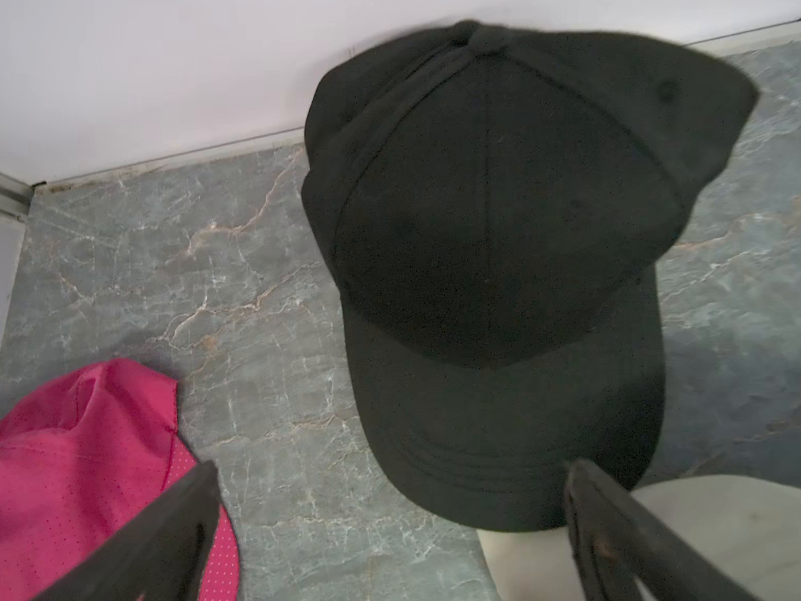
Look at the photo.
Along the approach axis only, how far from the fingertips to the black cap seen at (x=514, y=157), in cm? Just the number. 7.7
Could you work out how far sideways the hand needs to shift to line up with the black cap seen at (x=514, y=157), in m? right 0.049
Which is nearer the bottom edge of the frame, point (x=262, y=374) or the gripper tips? the gripper tips
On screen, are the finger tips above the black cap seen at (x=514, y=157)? no
